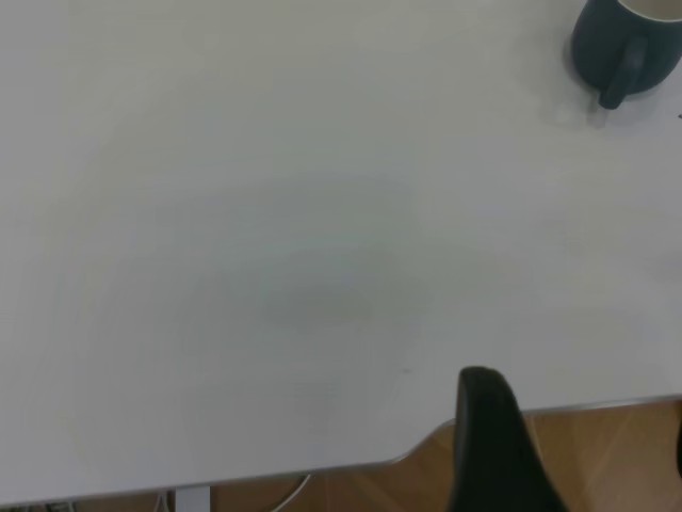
Q: Next: point (655, 127) or point (299, 412), which is closer to the camera?
A: point (299, 412)
Q: camera to point (99, 446) distance pls
Use metres.
A: 0.407
Q: Camera-to-point (218, 95) range (metres)?
A: 0.521
Q: is point (480, 185) closer than 1 m to the camera
A: yes
Q: Could you estimate how far point (491, 301) is from the camera (metres)?
A: 0.464
Q: In this image, is point (536, 325) over 0.7 m away from the camera?
A: no
Q: Between point (299, 412) and point (536, 325), how far is it (metres)?
A: 0.175
